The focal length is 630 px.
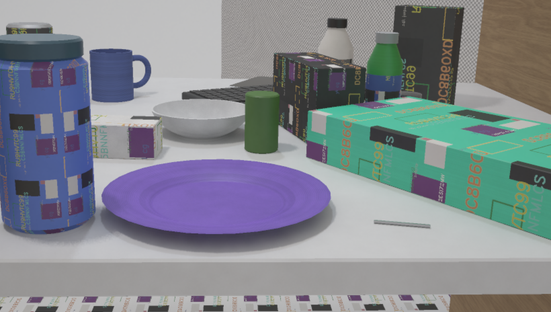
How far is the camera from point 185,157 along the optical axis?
713 mm

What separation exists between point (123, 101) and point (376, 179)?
51.9 centimetres

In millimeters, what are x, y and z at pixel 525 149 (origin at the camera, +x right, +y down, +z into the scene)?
(225, -6, 569)

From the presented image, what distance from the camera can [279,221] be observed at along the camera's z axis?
499mm

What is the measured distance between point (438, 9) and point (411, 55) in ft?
0.27

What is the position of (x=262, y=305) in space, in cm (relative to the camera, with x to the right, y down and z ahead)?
(-4.2, 48.3, 204.2)

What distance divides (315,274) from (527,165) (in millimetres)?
201

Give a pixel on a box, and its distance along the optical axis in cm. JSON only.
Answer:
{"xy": [429, 49], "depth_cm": 98.9}

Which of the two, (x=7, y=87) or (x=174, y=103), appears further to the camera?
(x=174, y=103)

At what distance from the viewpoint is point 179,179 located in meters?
0.61

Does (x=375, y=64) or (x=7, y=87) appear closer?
(x=7, y=87)

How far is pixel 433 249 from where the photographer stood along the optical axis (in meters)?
0.48

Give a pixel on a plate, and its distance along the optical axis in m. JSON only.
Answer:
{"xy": [216, 196], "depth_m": 0.576}

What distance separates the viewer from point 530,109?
1051 mm

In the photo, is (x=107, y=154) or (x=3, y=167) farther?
(x=107, y=154)

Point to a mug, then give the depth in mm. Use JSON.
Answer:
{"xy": [115, 74], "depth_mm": 998}

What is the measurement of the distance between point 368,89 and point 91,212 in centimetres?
44.9

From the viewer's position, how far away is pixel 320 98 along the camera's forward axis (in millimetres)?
749

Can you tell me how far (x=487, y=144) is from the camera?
585 millimetres

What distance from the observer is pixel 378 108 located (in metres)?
0.73
